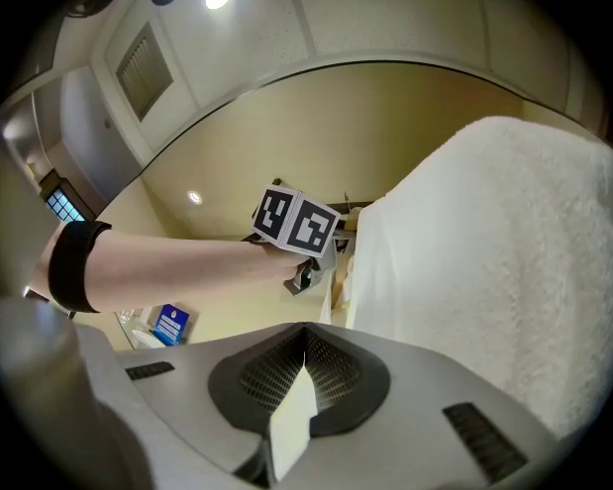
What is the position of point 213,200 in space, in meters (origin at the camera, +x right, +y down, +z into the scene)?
(-0.449, -0.215, 0.647)

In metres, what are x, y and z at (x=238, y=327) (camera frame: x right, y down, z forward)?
(-0.250, 0.300, 0.485)

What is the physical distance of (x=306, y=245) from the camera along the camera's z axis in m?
0.18

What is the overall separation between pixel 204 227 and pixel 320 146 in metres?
0.84

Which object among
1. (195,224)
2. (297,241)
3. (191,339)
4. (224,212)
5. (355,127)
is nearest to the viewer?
(297,241)

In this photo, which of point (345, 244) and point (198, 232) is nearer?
point (345, 244)

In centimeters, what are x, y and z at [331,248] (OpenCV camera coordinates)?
(3.7, 0.6, 22.6)

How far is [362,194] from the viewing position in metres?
0.49

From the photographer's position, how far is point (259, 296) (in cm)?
54.9

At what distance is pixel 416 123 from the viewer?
27.0cm

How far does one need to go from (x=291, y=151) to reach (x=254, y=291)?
0.52 meters

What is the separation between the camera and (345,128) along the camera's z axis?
335mm

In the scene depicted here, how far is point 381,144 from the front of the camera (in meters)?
0.34

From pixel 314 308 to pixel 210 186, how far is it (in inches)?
26.01

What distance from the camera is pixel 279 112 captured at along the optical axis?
328mm

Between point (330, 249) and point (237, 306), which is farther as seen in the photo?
point (237, 306)

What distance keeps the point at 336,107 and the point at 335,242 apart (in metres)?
0.35

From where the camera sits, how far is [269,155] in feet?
1.44

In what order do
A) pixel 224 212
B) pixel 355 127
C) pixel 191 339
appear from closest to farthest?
pixel 355 127 < pixel 191 339 < pixel 224 212

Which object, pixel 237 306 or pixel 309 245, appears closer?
pixel 309 245

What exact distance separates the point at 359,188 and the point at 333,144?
0.561 feet

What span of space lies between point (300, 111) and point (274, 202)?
0.34m

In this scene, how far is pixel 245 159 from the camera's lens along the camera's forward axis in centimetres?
46.2
